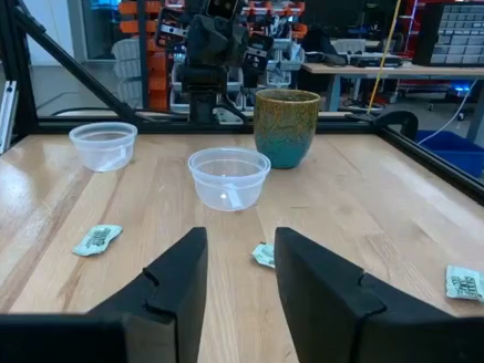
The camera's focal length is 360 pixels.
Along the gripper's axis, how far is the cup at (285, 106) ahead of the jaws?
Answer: 42.0 centimetres
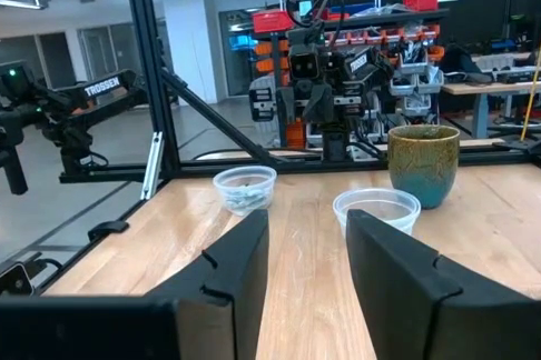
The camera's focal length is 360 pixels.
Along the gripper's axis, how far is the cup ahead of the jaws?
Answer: 37.0 centimetres
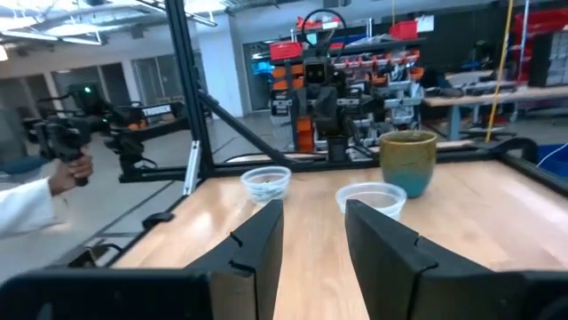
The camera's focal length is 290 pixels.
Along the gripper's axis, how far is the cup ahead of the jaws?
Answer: 37.0 centimetres
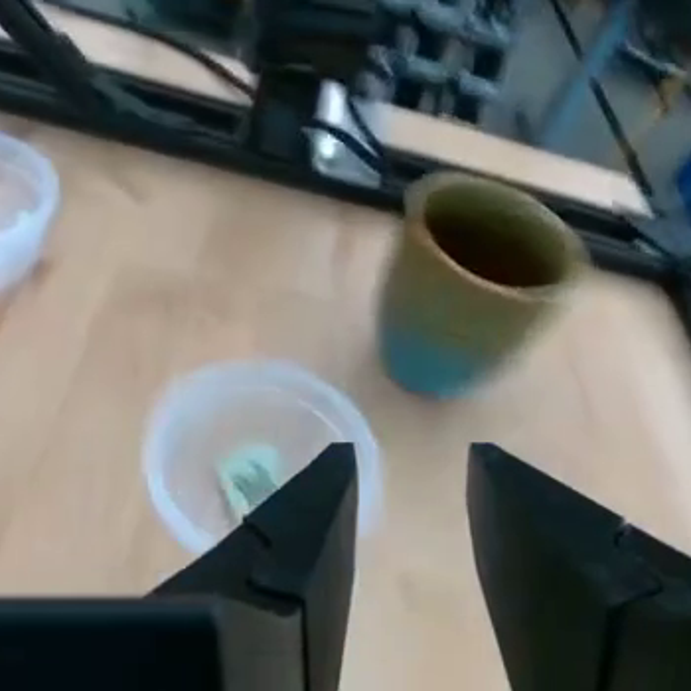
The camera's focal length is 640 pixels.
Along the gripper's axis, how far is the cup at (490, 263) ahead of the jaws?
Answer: 28.1 centimetres
